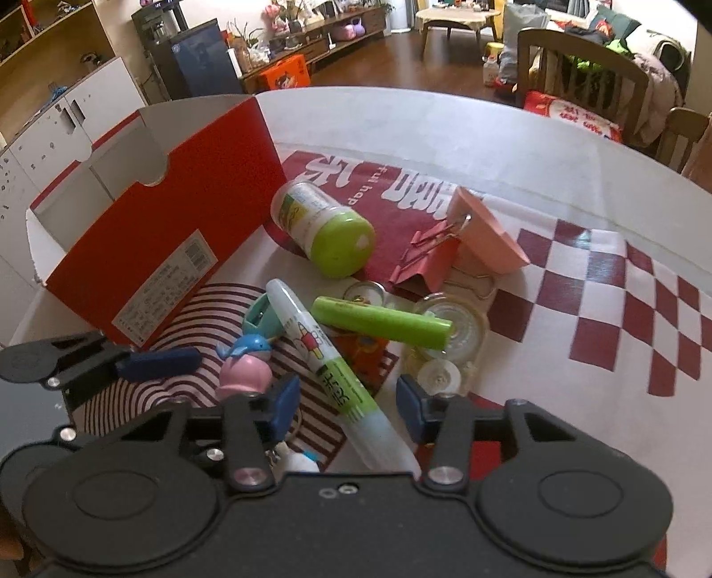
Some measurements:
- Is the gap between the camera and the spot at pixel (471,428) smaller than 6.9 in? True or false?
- True
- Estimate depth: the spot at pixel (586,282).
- It's about 7.6 in away.
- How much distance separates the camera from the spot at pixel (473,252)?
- It's roughly 7.9 in from the lens.
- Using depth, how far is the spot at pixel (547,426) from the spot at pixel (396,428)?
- Roughly 4.4 in.
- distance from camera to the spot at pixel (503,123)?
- Around 13.0 in.
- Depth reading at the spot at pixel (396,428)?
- 6.9 in, roughly.
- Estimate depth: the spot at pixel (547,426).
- Roughly 2.9 in from the viewpoint.
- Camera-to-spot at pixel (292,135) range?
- It's 15.2 in away.
